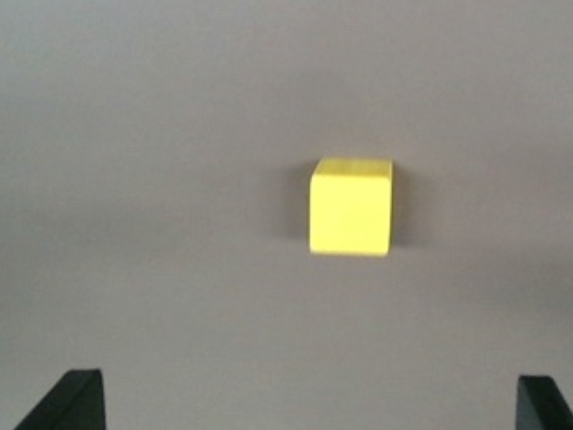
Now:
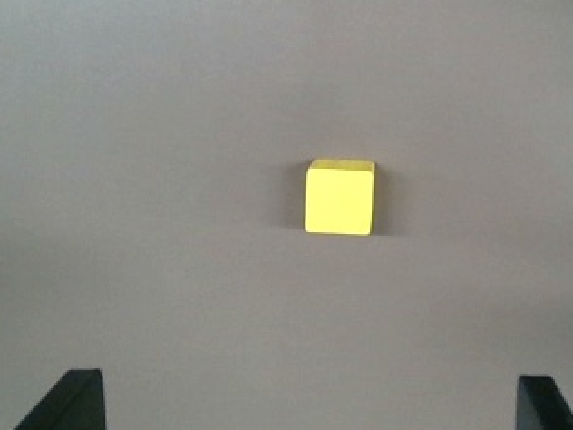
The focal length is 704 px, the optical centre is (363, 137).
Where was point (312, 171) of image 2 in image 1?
[318, 177]
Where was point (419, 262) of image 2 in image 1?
[447, 276]
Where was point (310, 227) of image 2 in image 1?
[316, 245]
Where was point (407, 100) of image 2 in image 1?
[430, 87]
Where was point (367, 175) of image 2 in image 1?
[383, 181]
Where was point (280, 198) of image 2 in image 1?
[281, 204]
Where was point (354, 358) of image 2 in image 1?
[372, 385]
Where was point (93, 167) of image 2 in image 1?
[62, 171]
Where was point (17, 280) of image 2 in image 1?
out of view
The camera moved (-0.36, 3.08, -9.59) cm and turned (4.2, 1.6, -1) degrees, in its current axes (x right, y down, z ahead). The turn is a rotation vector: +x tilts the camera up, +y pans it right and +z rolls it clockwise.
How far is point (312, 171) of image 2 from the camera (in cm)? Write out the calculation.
Same point in image 1: (318, 177)
Lens distortion: small
With the camera's turn undone = (318, 177) rotated by (-4.2, -1.6, 1) degrees = (297, 228)
Parallax in y = 228 − 171 = 57 px
Pixels from centre = 228 − 137 = 91 px
Depth = (focal length × move down − pixels from centre × move ahead) ÷ parallax = (704 × 3.08 − 91 × (-9.59)) ÷ 57 = (2168.32 − (-872.69)) ÷ 57 = 3041.01 ÷ 57 = 53.4 cm
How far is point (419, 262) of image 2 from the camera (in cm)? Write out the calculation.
Same point in image 1: (447, 276)
Lens distortion: small
With the camera's turn undone = (447, 276) rotated by (-4.2, -1.6, 1) degrees = (425, 331)
Parallax in y = 331 − 262 = 69 px
Pixels from centre = 331 − 137 = 194 px
Depth = (focal length × move down − pixels from centre × move ahead) ÷ parallax = (704 × 3.08 − 194 × (-9.59)) ÷ 69 = (2168.32 − (-1860.46)) ÷ 69 = 4028.78 ÷ 69 = 58.4 cm
